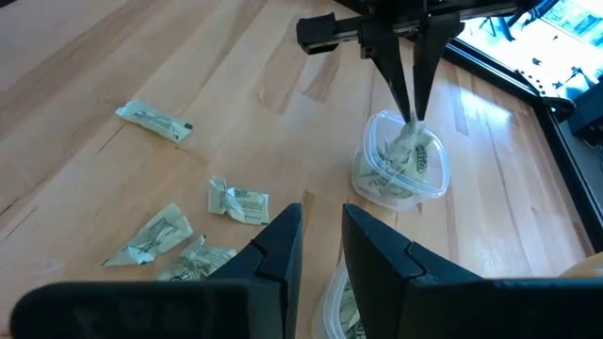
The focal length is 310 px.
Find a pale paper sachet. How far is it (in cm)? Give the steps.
Position in the image: (166, 230)
Edge pixels: (126, 264), (185, 215)
Span in pixels = √((185 - 126)² + (264 - 215)²) = 77 px
Real span ≈ 4.9 cm
Distance from the camera = focal length × real span / span in pixels = 310 × 4.9 / 77 = 19.7 cm
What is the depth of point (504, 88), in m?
0.592
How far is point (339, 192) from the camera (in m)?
0.303
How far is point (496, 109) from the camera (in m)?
0.534
